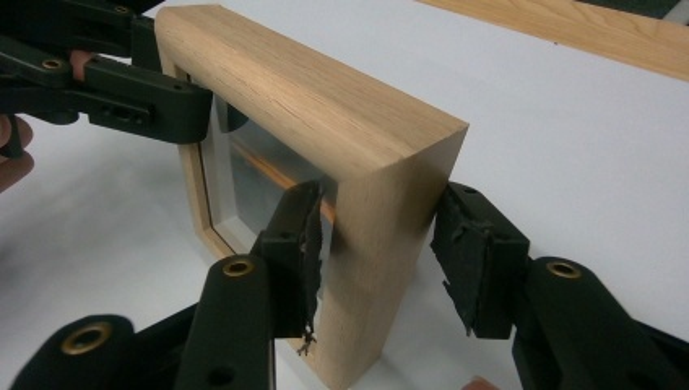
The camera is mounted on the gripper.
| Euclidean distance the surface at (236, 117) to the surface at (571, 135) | 0.199 m |
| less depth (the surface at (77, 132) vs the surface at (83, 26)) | The surface at (83, 26) |
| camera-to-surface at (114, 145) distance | 0.282 m |
